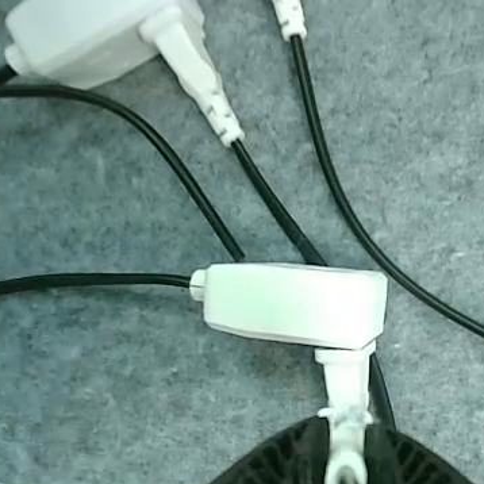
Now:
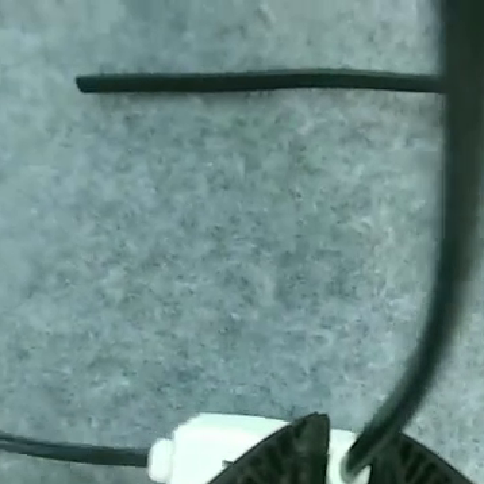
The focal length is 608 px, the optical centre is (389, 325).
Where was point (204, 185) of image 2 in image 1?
out of view
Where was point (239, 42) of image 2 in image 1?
out of view
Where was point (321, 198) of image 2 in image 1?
[51, 376]
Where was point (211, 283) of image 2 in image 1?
out of view
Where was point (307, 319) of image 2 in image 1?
[62, 476]
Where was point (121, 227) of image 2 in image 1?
out of view
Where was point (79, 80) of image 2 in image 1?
out of view
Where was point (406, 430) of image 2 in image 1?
out of view
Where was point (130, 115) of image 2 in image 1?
out of view
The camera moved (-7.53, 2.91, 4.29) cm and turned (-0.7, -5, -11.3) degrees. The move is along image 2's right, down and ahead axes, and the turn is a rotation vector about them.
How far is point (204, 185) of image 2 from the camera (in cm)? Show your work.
Match in image 1: out of view, so can't triangulate
Depth ≈ 17.3 cm
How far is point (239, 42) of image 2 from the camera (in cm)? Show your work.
Match in image 1: out of view, so can't triangulate
Depth ≈ 16.9 cm
